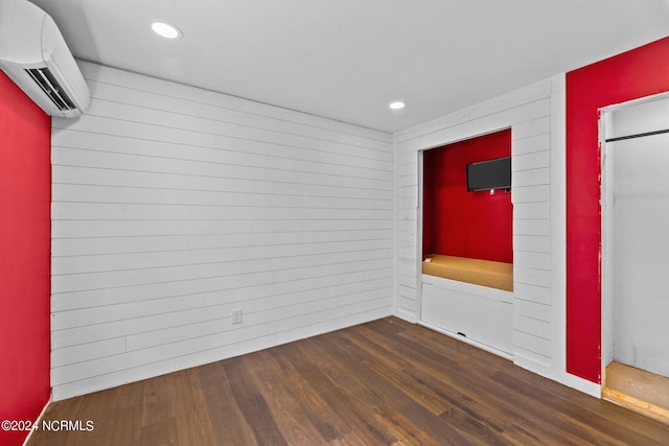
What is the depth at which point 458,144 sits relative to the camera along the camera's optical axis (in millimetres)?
3820

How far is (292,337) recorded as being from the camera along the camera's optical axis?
3107 mm

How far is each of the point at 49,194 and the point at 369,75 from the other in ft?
8.38

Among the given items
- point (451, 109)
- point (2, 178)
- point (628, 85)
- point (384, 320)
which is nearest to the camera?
point (2, 178)

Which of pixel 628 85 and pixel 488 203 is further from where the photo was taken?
pixel 488 203

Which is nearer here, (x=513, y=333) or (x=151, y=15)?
(x=151, y=15)

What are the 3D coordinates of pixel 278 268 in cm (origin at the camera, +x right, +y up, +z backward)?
(-59, -49, -303)

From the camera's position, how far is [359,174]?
144 inches

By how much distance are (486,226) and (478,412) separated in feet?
7.21

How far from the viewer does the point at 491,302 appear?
115 inches

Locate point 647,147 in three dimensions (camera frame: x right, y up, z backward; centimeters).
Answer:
(262, 63, -240)

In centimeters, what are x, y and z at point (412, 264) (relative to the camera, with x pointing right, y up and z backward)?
(101, -54, -372)

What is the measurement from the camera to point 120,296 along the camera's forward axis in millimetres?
2277

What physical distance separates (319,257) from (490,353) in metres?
1.99

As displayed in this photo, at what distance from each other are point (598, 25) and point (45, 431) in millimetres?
4195

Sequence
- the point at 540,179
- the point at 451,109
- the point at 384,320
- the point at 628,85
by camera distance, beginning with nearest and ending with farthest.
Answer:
the point at 628,85 < the point at 540,179 < the point at 451,109 < the point at 384,320

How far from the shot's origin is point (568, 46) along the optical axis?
1966 millimetres

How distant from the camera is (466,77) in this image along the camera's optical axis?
2406 millimetres

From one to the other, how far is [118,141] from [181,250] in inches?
39.0

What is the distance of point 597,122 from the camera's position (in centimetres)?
214

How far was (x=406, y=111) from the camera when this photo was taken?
10.4 ft

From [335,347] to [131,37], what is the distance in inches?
120

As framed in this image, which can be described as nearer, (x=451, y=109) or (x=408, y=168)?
(x=451, y=109)
